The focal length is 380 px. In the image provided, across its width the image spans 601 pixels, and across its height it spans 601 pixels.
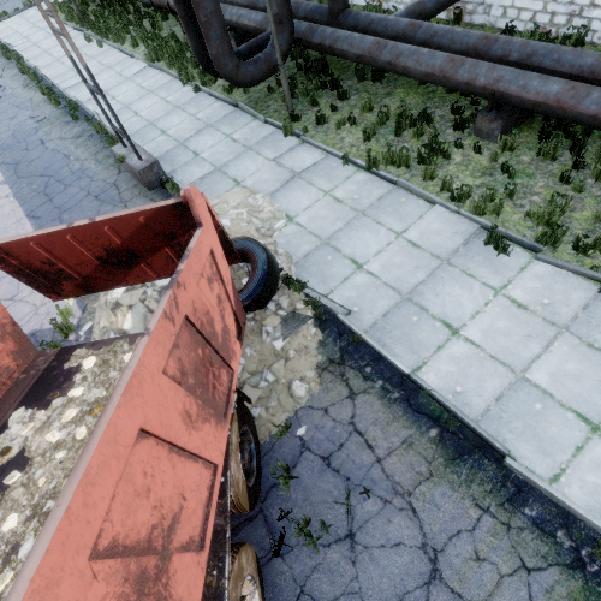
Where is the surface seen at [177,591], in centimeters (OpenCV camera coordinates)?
(-72, 170, 217)

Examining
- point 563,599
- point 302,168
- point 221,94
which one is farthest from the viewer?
point 221,94

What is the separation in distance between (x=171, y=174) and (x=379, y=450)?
829cm

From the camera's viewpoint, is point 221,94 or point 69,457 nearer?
point 69,457

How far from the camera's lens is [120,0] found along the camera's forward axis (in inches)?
765

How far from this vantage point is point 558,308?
578 cm

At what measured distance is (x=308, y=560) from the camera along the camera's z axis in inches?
176

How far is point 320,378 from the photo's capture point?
5826 mm

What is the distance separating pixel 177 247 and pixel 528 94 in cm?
677

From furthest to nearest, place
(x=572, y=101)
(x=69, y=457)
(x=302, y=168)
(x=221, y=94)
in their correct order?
(x=221, y=94) > (x=302, y=168) > (x=572, y=101) > (x=69, y=457)

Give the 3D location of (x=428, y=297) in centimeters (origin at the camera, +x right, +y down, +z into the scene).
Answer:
(207, -4, 631)

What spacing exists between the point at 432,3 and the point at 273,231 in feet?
25.1

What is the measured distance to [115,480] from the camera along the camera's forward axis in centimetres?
184

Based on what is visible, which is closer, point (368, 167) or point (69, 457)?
point (69, 457)

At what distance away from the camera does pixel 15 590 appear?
4.17 ft

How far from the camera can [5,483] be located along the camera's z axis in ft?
11.1

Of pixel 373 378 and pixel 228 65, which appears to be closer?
pixel 373 378

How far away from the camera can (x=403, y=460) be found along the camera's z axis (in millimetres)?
4924

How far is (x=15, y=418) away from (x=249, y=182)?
671 centimetres

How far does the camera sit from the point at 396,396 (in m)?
5.44

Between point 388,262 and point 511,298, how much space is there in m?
2.00

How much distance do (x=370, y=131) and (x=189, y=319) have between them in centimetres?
767

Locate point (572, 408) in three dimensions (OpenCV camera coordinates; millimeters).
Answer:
(3451, 1373, 4932)
